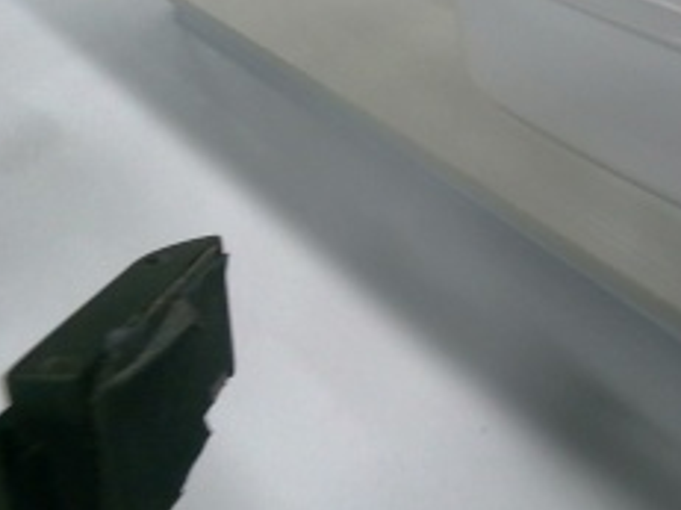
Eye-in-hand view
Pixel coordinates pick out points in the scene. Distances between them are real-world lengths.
The direct distance between the spot at pixel column 579, row 140 and the spot at pixel column 611, row 181 works out to 1.5 centimetres.
The direct distance between the spot at pixel column 54, row 69 and the spot at pixel column 532, row 387 works out to 23.9 centimetres.
The direct distance between the spot at pixel column 364, row 22 and the spot at pixel column 263, row 48 works out to 3.8 centimetres.
